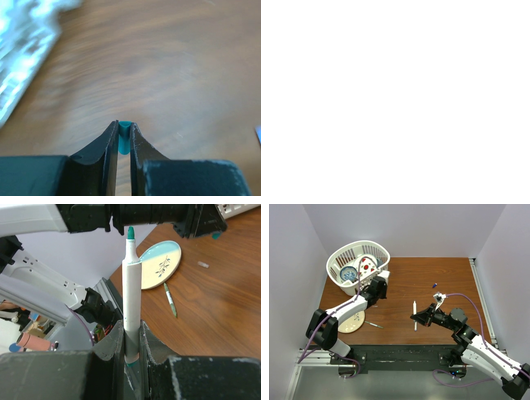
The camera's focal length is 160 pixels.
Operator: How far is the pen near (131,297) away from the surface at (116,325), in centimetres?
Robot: 3.3 cm
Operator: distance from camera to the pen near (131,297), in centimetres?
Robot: 10.9 cm
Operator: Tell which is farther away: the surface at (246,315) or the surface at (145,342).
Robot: The surface at (246,315)
